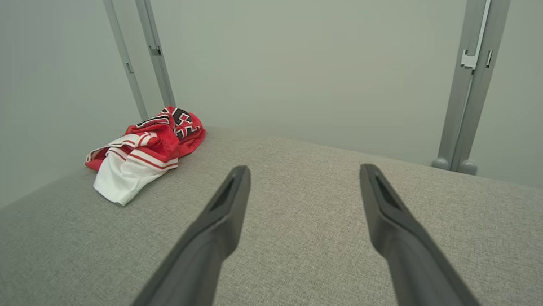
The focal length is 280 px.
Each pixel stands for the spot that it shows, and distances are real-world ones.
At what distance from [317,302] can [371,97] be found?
1.773 feet

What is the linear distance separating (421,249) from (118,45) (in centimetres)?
100.7

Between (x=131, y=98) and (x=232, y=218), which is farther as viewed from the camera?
(x=131, y=98)

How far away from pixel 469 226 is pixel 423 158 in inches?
16.36

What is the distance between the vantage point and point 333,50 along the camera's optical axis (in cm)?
65.0

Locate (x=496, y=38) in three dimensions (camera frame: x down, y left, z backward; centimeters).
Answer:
(-22.0, -43.2, -48.7)

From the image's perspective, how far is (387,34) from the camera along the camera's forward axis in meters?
0.58

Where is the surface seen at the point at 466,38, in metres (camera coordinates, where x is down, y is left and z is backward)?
(-0.226, -0.383, -0.508)

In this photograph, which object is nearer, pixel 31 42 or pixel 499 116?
pixel 499 116

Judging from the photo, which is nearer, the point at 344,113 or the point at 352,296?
the point at 352,296

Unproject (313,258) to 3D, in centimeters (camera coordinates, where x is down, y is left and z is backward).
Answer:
(10.0, -4.0, -26.3)

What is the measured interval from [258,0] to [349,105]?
1.147 ft

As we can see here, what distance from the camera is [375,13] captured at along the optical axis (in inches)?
22.42

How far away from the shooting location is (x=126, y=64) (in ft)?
2.94

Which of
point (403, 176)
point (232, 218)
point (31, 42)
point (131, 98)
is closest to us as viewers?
point (232, 218)

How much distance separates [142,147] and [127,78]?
60.3cm

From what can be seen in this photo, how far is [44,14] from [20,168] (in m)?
0.38

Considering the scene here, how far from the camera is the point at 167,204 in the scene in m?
0.37

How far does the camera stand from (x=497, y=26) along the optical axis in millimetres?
480

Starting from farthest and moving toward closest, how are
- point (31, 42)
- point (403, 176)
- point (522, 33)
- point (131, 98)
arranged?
point (131, 98) → point (31, 42) → point (522, 33) → point (403, 176)

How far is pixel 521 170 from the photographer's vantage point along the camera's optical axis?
21.85 inches

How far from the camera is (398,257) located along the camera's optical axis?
0.07 meters

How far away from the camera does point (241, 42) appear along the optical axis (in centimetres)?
77.1
